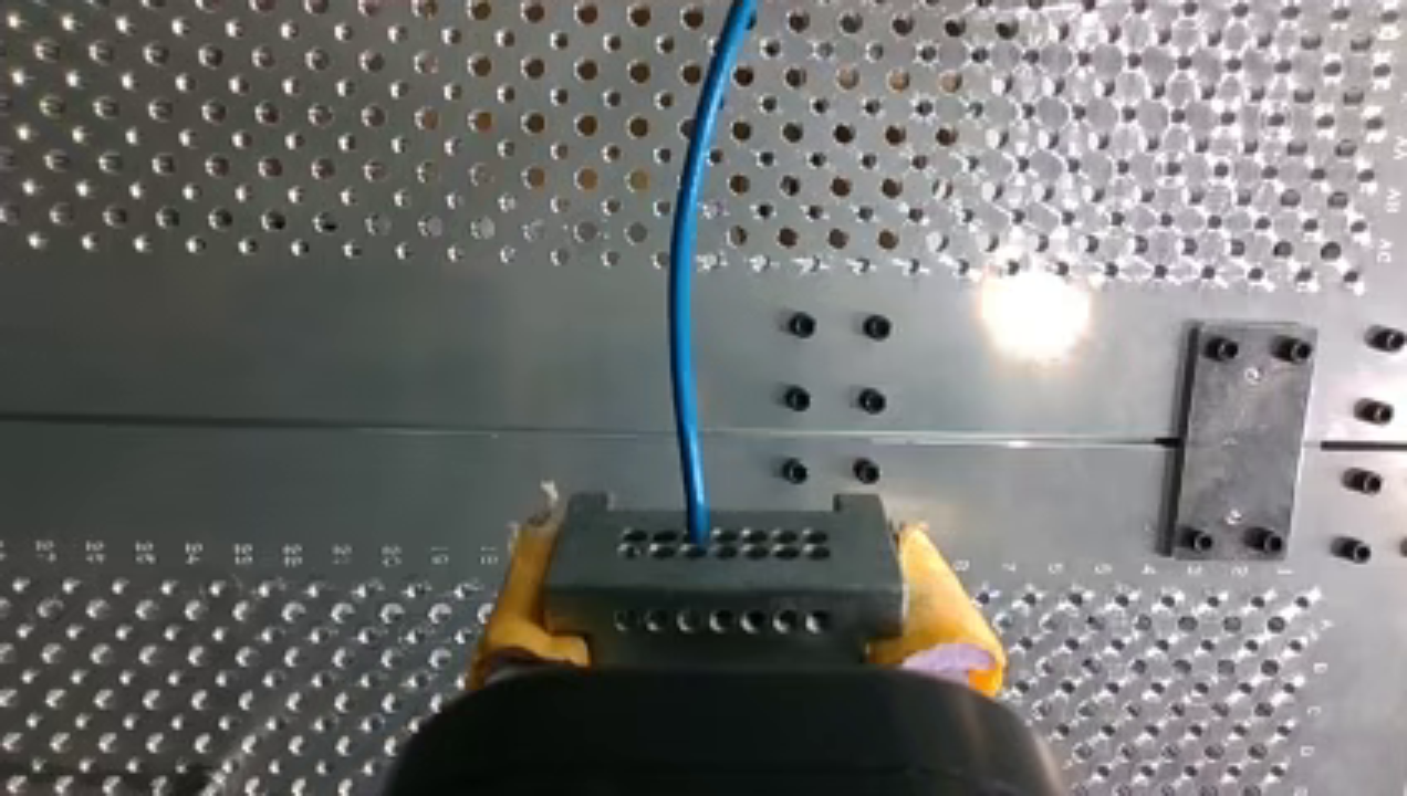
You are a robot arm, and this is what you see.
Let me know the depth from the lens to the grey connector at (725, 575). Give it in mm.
113
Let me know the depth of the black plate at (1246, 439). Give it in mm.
414
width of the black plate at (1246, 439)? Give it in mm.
50
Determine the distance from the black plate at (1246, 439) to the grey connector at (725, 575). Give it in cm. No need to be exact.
37
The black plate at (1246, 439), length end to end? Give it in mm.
97
